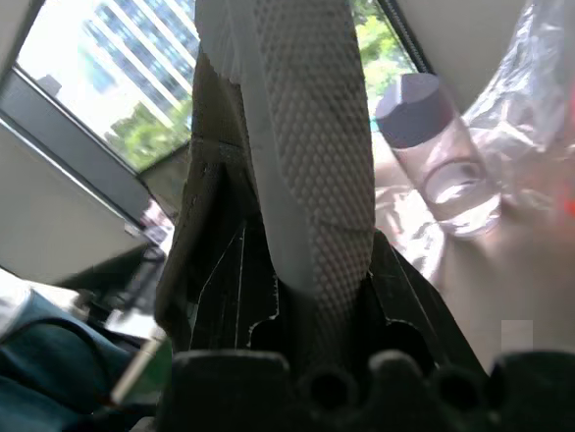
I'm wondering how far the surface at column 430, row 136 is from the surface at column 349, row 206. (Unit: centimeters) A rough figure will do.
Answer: Approx. 27 cm
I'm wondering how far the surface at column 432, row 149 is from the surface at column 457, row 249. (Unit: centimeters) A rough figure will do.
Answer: Approx. 11 cm
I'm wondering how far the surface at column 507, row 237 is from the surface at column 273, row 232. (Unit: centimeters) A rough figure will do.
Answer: Approx. 34 cm
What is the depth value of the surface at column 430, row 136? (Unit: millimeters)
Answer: Approx. 299 mm
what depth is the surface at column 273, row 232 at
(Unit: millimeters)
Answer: Approx. 63 mm
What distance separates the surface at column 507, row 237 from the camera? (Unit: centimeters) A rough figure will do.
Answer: Approx. 34 cm
